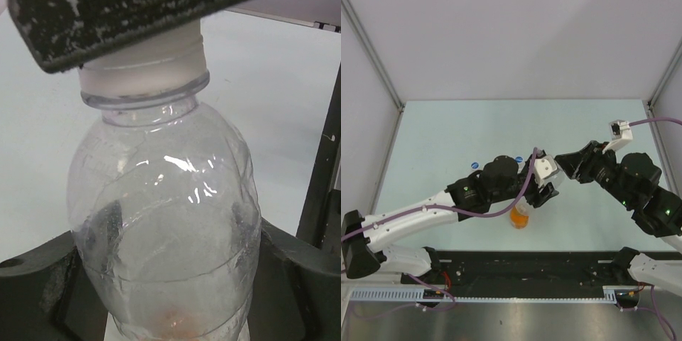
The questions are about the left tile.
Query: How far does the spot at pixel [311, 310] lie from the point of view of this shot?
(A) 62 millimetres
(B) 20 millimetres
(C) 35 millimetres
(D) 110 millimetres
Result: A
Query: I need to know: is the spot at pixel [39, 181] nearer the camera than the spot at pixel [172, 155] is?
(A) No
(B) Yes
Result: A
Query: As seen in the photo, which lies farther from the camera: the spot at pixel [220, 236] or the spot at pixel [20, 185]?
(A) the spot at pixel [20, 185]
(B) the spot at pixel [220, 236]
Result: A
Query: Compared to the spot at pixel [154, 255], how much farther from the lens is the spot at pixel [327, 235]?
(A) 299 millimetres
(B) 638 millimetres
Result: A
